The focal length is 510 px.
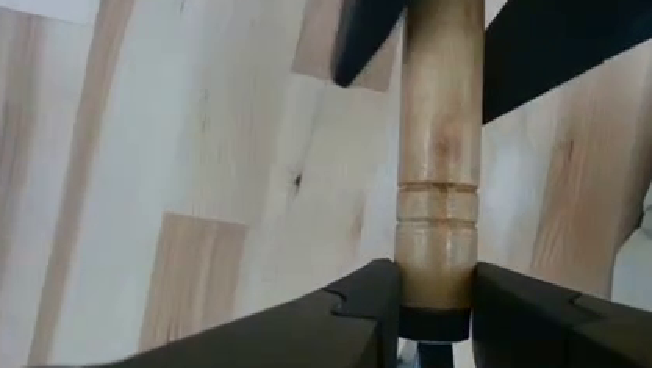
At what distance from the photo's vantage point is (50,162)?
0.779 feet

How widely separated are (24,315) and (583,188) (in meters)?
0.267

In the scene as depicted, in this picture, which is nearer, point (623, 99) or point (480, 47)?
point (480, 47)

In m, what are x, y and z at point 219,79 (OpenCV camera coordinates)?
(-0.047, -0.047, 0.240)

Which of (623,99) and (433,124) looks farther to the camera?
(623,99)

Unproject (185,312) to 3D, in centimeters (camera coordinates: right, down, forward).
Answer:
(-6.3, 5.8, 23.8)

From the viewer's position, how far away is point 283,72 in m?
0.241

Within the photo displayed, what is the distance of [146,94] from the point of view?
0.783 feet

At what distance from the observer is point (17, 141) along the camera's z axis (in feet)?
0.778

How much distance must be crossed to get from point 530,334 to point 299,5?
0.677ft

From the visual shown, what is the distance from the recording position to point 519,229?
244 mm

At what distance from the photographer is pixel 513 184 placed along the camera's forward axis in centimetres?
24.4

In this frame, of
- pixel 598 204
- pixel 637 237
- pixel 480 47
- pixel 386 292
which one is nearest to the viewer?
pixel 386 292

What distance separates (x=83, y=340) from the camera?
0.237 metres

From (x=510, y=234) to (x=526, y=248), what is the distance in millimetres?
11

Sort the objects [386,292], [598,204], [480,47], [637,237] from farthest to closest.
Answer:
[598,204] > [637,237] > [480,47] > [386,292]

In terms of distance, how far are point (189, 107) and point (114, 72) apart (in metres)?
0.035

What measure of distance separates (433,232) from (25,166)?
20.7 centimetres

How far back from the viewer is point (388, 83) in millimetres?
242

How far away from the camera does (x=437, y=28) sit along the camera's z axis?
0.097m

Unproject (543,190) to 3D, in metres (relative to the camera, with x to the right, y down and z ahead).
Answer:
(0.109, 0.003, 0.244)

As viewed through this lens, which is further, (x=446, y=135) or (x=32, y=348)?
(x=32, y=348)
